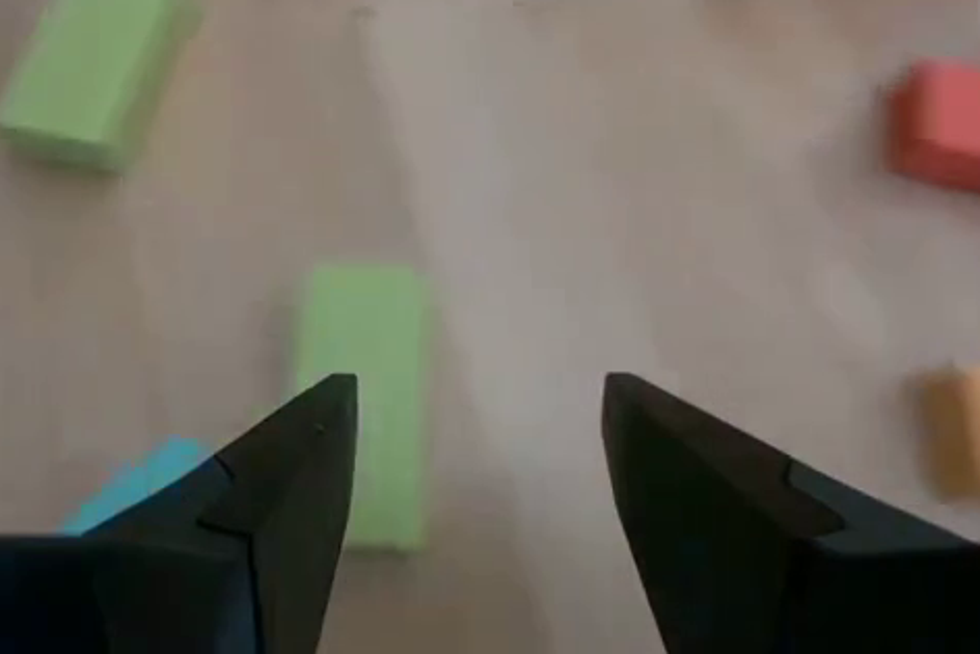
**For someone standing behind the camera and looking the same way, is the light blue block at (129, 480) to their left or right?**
left

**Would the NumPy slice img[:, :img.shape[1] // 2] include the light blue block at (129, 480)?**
yes

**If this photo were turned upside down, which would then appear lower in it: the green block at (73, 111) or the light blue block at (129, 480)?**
the green block

